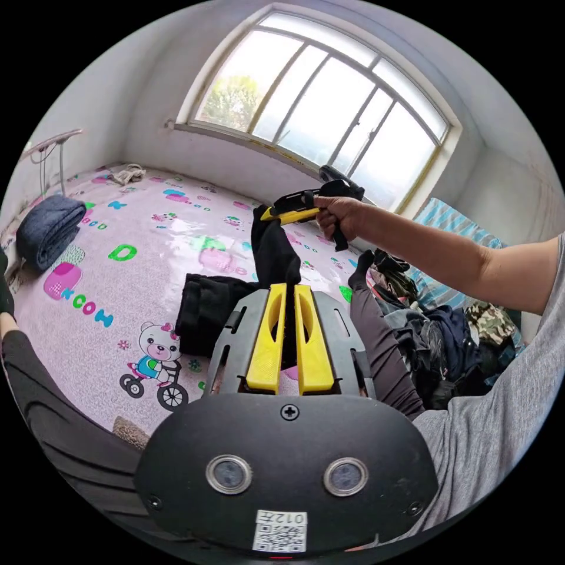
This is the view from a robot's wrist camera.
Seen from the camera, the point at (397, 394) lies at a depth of 11in.
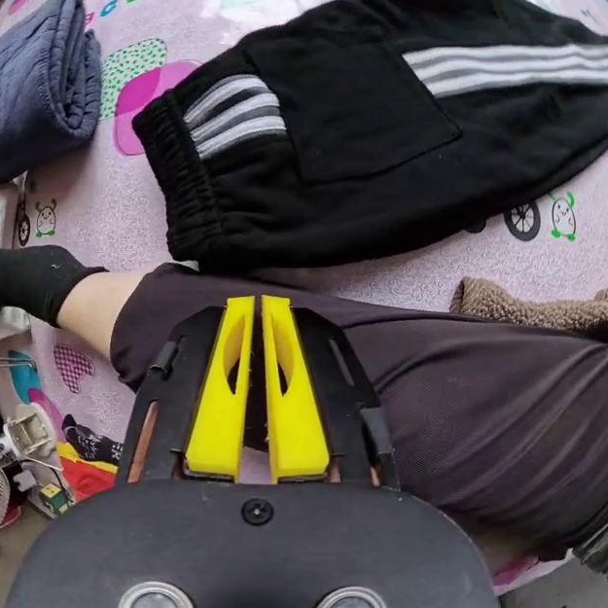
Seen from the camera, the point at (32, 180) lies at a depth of 11in.
